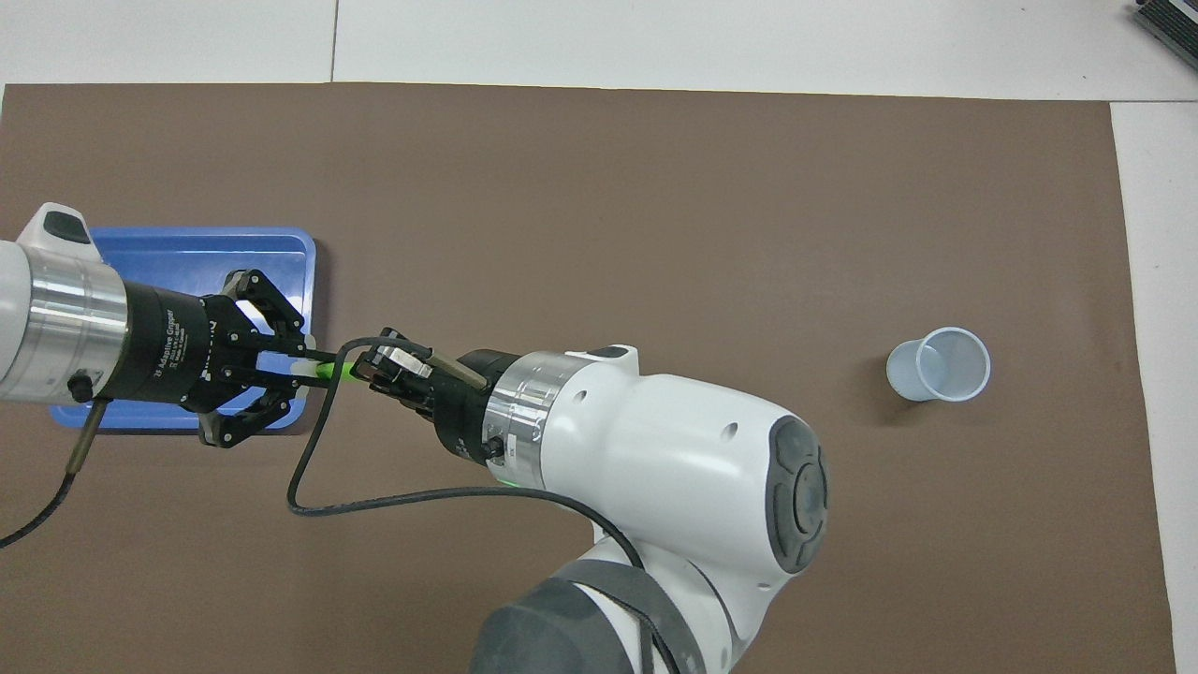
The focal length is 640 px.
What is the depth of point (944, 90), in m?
0.934
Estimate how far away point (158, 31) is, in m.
0.939
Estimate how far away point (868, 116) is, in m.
0.932
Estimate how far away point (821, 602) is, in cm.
83.8
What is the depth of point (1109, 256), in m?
0.900
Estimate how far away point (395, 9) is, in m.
0.946
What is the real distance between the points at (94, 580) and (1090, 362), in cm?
135.6
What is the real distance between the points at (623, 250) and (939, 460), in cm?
51.0
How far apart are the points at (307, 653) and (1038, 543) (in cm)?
96.3
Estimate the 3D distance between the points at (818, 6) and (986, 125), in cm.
30.3
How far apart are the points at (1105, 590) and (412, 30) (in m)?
1.232
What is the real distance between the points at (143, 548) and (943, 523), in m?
1.045
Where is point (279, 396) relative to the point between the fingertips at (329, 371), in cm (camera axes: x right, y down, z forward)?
-1.9, 1.7, -5.0
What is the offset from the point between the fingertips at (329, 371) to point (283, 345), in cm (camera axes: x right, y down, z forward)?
-1.4, -2.3, -5.4
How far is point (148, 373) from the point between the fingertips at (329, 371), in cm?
16.4
